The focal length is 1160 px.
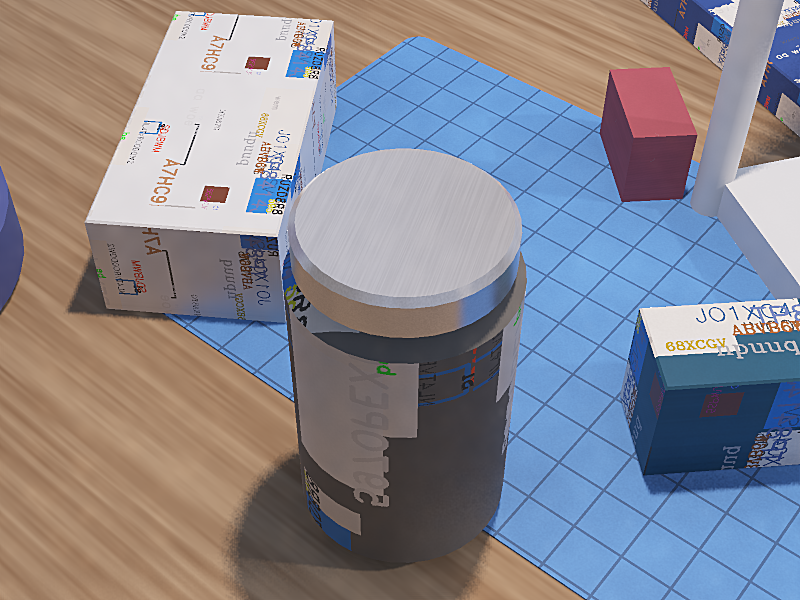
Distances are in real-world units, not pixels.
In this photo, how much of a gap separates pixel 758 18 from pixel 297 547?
9.89 inches

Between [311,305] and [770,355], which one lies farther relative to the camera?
[770,355]

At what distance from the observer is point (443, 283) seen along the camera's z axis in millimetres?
294

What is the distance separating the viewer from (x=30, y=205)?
500mm

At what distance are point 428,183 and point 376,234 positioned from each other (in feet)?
0.08

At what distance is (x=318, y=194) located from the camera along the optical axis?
317mm

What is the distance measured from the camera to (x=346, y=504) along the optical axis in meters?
0.36

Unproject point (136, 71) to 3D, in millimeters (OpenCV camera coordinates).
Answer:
(-129, -112, 568)

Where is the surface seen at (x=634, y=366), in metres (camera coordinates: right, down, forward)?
(0.081, 0.023, 0.404)

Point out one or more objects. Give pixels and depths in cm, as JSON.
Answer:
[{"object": "block", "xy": [647, 134], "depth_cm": 47.8}]

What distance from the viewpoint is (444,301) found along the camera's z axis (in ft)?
0.96

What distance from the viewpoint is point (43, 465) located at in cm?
40.6

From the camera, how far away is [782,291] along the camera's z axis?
0.46m

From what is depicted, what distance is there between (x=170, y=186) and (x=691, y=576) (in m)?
0.23

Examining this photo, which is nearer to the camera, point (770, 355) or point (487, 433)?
point (487, 433)

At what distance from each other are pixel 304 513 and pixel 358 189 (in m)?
0.13

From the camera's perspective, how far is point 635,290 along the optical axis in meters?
0.47
